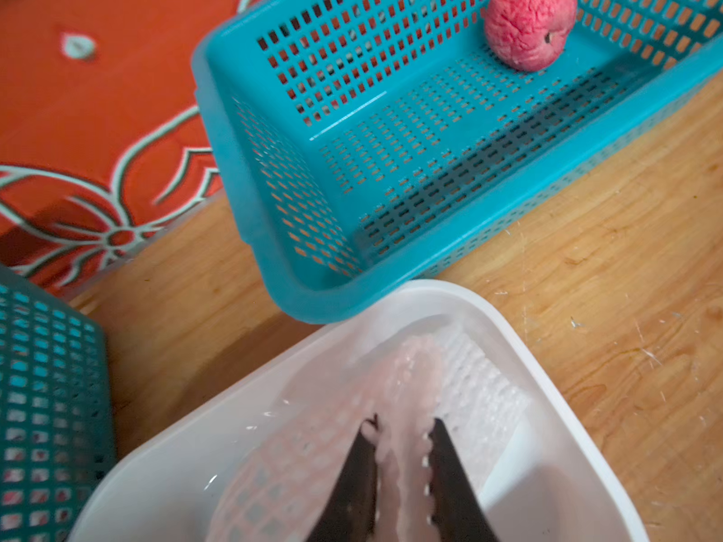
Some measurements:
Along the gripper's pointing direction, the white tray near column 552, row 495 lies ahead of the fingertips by 3.0 cm.
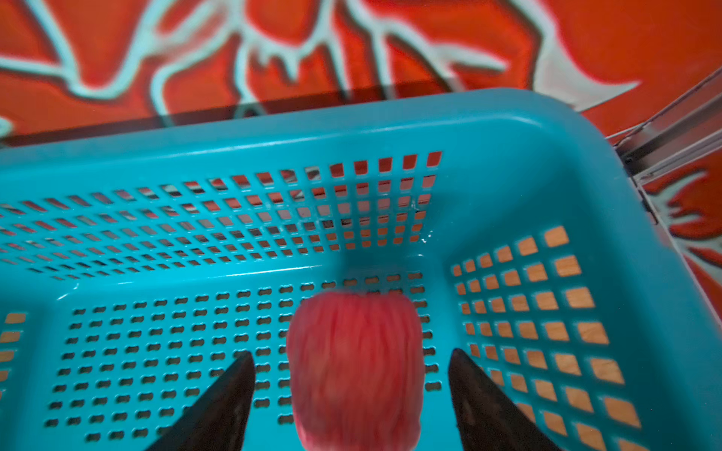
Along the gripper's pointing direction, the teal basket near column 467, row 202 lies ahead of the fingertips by 6.3 cm.
